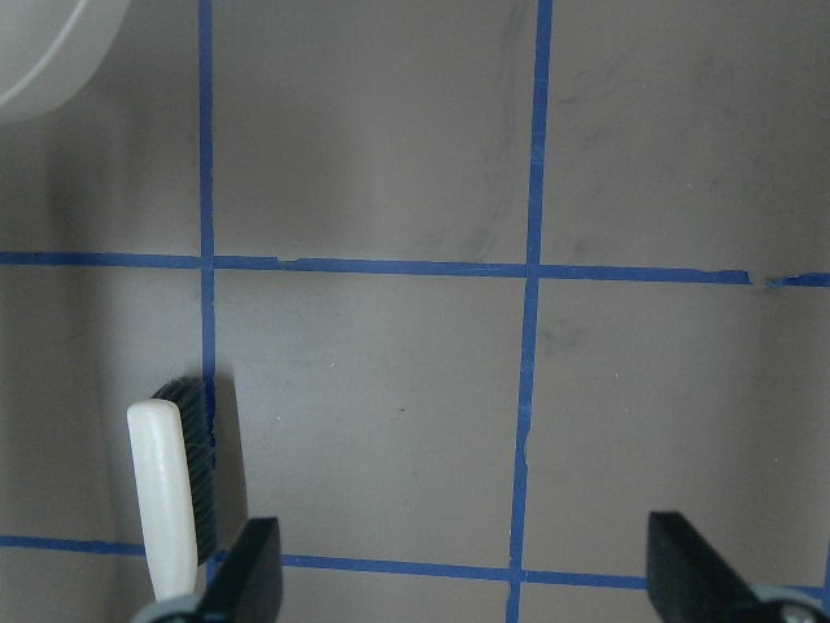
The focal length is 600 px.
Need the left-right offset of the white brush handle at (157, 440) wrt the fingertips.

7.6 in left.

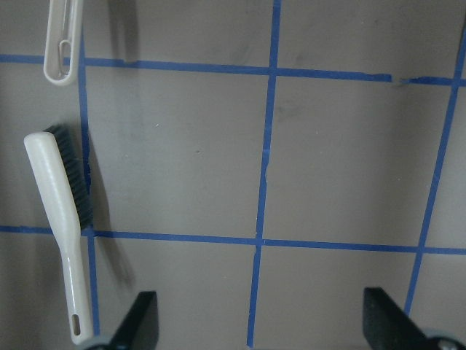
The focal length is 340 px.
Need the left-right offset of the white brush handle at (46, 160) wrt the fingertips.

9.4 in left.

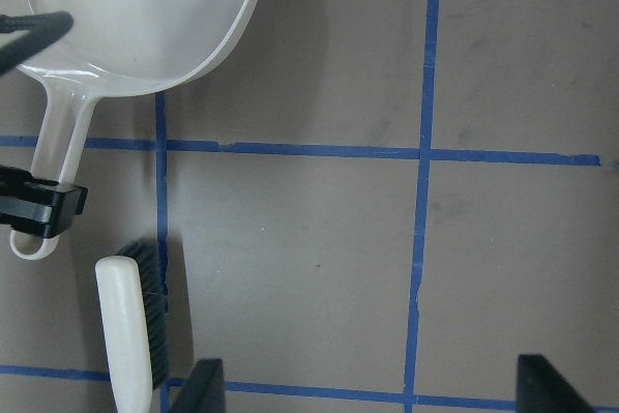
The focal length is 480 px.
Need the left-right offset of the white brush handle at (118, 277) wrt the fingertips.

7.8 in left.

